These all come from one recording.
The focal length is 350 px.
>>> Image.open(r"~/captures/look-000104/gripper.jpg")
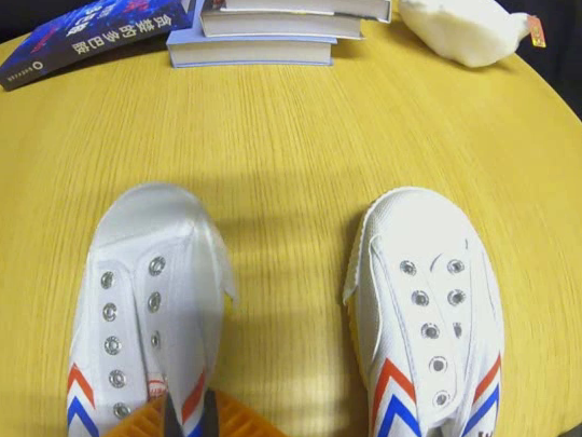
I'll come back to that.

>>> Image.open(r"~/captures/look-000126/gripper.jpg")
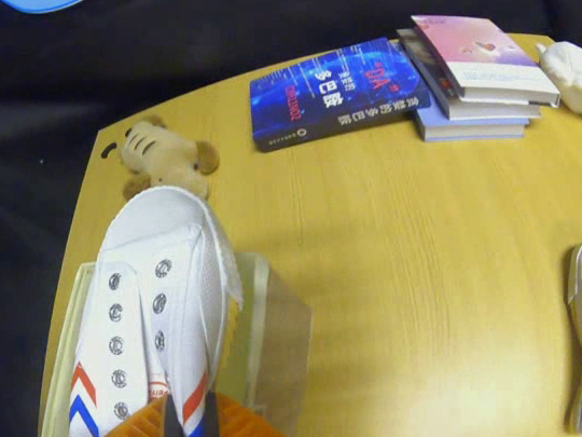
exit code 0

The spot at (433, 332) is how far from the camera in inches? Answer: 13.3 in
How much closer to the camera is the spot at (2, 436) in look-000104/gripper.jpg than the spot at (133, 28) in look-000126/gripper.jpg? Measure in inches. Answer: 17.6 in
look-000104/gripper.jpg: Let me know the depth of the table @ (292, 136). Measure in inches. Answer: 10.6 in
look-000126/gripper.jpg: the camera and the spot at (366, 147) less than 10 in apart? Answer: No
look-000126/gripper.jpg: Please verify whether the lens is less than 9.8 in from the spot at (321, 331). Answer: No
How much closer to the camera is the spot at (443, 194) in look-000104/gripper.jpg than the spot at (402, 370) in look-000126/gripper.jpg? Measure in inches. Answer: 3.0 in
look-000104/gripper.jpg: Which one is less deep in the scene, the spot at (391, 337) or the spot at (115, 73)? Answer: The spot at (391, 337)
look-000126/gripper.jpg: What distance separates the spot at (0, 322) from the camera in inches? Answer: 24.3 in
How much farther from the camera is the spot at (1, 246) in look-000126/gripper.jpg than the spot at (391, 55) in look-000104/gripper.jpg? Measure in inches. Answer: 13.2 in
